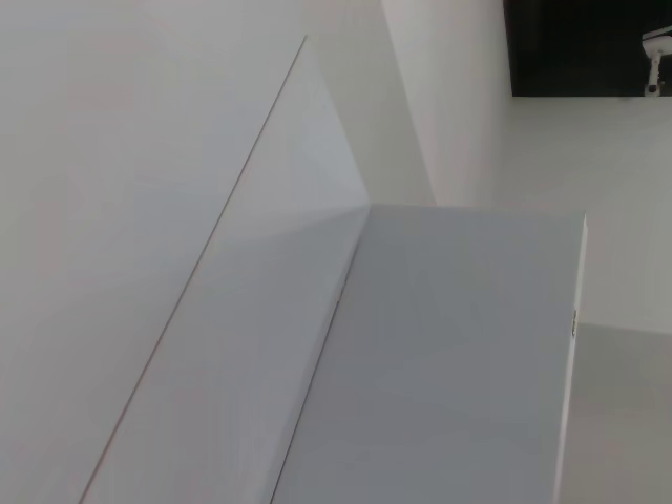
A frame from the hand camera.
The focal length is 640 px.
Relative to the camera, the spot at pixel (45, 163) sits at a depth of 54.1 cm.
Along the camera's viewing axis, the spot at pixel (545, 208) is 230.9 cm out.
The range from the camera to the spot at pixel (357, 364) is 102.8 cm.
